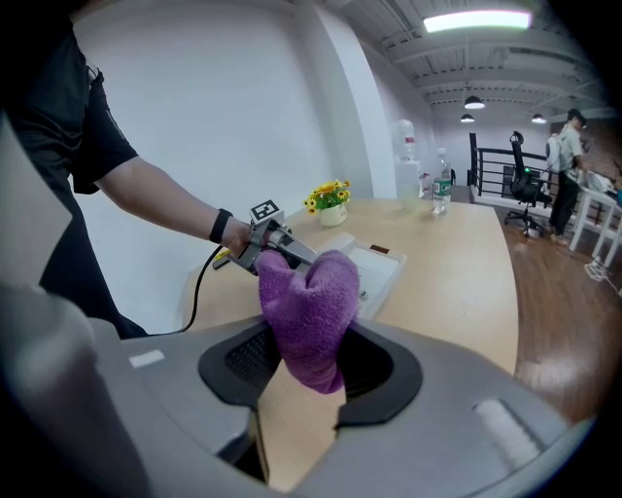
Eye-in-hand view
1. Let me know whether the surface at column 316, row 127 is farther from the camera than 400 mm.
yes
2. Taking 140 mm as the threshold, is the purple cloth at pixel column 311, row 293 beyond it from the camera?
no
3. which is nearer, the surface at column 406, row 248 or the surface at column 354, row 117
It looks like the surface at column 406, row 248 is nearer.
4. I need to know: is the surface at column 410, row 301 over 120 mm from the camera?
yes
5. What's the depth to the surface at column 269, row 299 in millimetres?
It's roughly 85 mm from the lens.
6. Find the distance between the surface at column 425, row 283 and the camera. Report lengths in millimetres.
Approximately 248 mm.
